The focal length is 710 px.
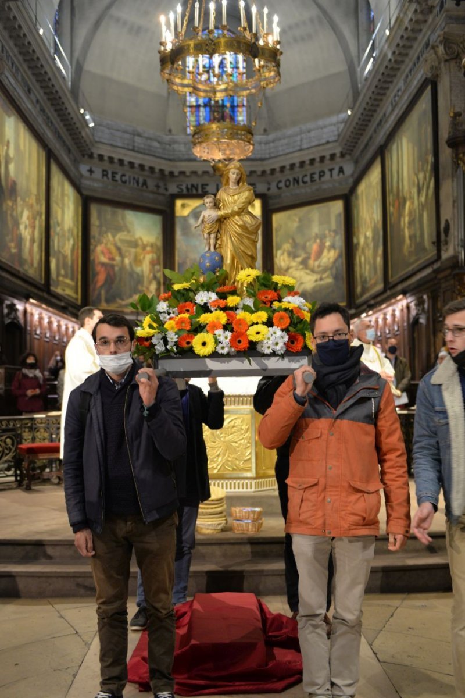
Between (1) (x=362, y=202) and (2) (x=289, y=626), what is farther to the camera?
(1) (x=362, y=202)

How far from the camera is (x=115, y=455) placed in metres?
3.29

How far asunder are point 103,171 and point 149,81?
4.49 m

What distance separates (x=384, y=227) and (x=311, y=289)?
5.78 meters

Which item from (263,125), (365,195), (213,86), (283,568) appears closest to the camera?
(283,568)

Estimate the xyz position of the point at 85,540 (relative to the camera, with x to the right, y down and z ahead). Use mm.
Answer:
(-664, 863, 3232)

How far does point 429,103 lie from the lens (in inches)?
676

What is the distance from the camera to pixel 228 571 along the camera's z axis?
5.49m

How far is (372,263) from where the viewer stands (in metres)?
24.0

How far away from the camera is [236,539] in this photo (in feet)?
19.4

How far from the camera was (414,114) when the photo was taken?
1867 cm

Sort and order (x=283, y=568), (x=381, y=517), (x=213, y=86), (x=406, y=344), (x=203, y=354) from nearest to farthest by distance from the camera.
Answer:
1. (x=203, y=354)
2. (x=283, y=568)
3. (x=381, y=517)
4. (x=213, y=86)
5. (x=406, y=344)

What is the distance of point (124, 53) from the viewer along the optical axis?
90.6 ft

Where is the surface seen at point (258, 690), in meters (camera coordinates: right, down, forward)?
(0.13, 1.75, 3.66)

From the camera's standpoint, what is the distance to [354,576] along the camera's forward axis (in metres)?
3.21

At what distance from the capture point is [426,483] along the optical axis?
313cm

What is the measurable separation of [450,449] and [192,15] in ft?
96.1

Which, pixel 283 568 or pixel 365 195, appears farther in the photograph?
pixel 365 195

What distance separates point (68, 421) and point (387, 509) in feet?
5.06

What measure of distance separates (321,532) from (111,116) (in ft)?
87.2

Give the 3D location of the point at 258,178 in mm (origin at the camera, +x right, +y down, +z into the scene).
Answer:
(1029, -6787, 28438)

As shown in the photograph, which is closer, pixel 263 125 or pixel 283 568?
pixel 283 568

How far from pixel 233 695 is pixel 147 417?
1.56m
